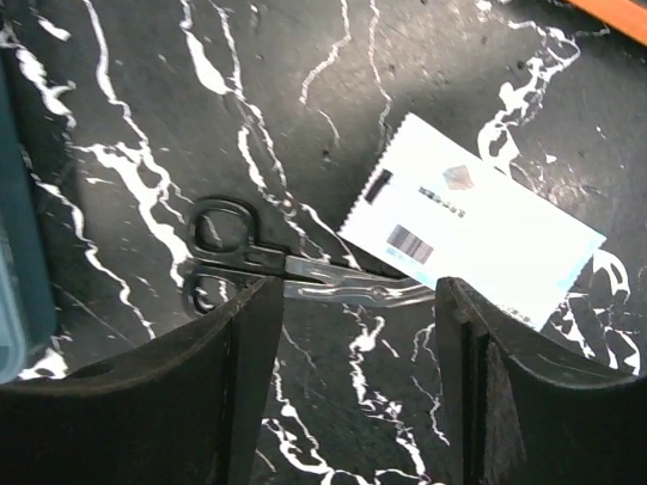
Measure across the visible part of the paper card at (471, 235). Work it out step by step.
True size ≈ 10.2 cm
Endpoints: (374, 173), (565, 295)
Size in the image = √((565 − 374)² + (295 − 173)²) = 227 px
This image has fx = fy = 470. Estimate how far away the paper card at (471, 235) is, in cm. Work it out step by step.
Distance from the camera = focal length × true size / size in the image = 470 × 10.2 / 227 = 21.1 cm
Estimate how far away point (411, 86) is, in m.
0.19
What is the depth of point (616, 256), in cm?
20.7
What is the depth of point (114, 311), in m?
0.23
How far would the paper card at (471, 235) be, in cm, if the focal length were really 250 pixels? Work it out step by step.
Distance from the camera = focal length × true size / size in the image = 250 × 10.2 / 227 = 11.2 cm
